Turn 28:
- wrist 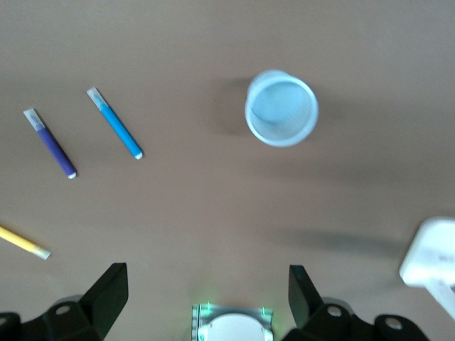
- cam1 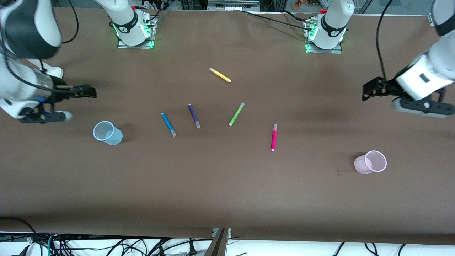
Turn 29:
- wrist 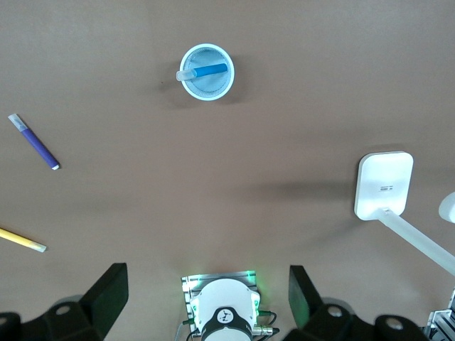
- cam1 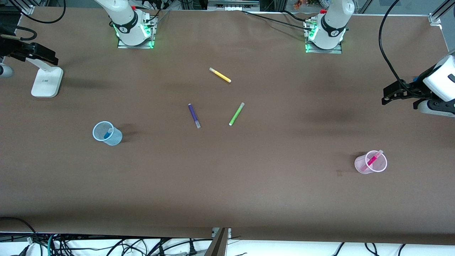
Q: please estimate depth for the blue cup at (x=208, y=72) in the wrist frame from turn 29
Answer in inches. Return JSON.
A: {"estimate_in": 19.3}
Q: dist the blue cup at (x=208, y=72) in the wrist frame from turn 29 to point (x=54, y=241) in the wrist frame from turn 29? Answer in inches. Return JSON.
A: {"estimate_in": 21.8}
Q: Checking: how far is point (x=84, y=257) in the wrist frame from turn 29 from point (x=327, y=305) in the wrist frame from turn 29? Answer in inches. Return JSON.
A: {"estimate_in": 28.4}
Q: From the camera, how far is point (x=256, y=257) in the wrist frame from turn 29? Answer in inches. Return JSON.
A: {"estimate_in": 28.0}
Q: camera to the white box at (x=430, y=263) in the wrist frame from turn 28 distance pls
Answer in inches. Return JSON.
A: {"estimate_in": 21.8}
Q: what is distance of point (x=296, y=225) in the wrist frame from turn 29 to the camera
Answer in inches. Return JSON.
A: {"estimate_in": 26.8}
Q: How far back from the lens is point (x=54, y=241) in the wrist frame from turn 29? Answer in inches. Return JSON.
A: {"estimate_in": 26.2}
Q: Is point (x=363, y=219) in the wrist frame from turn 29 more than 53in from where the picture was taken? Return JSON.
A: {"estimate": false}
